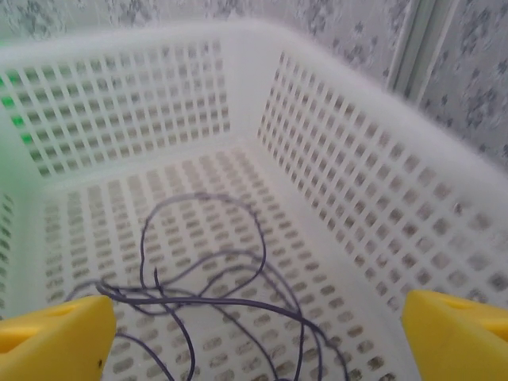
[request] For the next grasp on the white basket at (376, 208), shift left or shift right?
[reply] I'm going with right.
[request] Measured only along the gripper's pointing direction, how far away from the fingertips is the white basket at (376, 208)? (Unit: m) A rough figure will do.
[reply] About 0.09 m along the axis.
